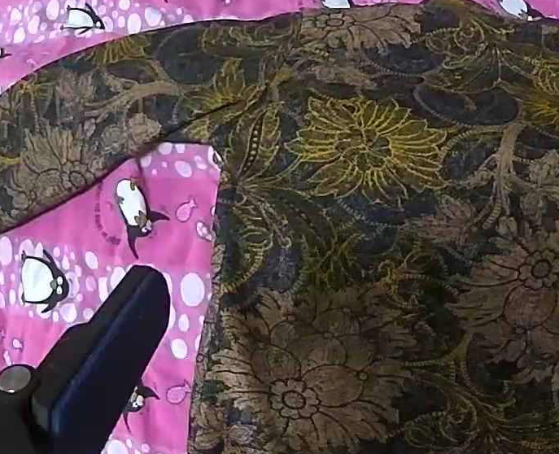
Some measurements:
[request] depth of the pink penguin quilt located at (71,230)
[reply] about 0.397 m
[request] Range to the floral shirt located at (421,271)?
[reply] about 0.344 m
[request] If you stretched a string from the pink penguin quilt located at (71,230) straight to the floral shirt located at (421,271), how long would it be?
[reply] about 0.280 m
[request] Between pixel (37,121) and pixel (340,252), how far is it?
[reply] about 0.274 m
[request] Could you estimate how far pixel (557,155) is from the camera?
[reply] about 0.313 m
[request] Out of pixel (37,121) and pixel (411,440), which one is the farther away?
[reply] pixel (37,121)
